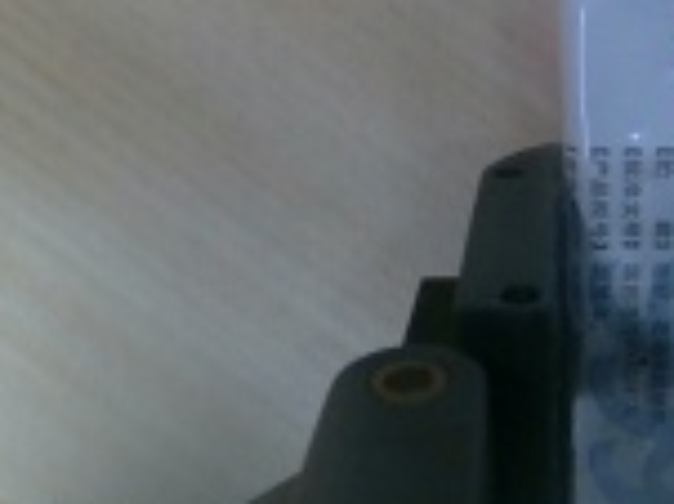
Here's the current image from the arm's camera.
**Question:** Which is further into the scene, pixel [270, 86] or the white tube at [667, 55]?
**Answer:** pixel [270, 86]

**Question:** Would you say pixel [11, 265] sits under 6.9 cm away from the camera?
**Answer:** nope

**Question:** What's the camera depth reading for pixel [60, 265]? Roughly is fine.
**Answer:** 13 cm

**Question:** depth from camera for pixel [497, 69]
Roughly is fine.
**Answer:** 11 cm

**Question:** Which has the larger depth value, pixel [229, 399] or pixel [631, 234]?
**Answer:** pixel [229, 399]

